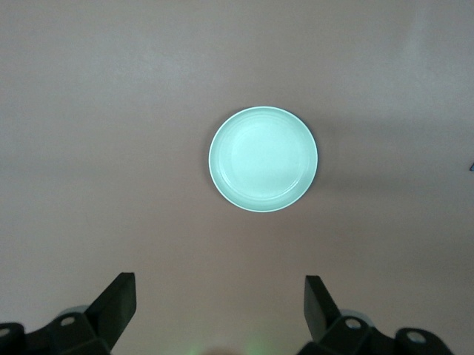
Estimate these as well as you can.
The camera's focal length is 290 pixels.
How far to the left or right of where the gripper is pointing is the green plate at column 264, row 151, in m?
Roughly 0.057 m to the right.
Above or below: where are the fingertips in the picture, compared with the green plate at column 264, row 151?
In the picture, the fingertips are below the green plate at column 264, row 151.
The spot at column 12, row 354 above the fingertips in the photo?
No.
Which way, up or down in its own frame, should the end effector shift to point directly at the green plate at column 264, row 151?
You'd move up.
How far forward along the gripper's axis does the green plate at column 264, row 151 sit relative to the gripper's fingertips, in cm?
39.3 cm in the pointing direction.
